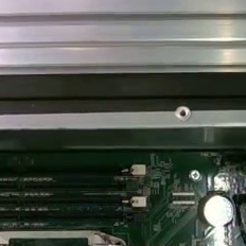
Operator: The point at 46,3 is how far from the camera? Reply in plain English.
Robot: Its depth is about 32.4 centimeters.
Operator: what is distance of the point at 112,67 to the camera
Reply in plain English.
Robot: Depth: 32.0 centimeters.
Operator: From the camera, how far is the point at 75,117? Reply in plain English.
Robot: I'd estimate 13.8 centimeters.
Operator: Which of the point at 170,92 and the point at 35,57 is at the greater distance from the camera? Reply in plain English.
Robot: The point at 35,57 is the more distant one.
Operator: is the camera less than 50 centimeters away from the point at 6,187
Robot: yes
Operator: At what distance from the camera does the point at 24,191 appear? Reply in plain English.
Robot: 27.5 centimeters, roughly.
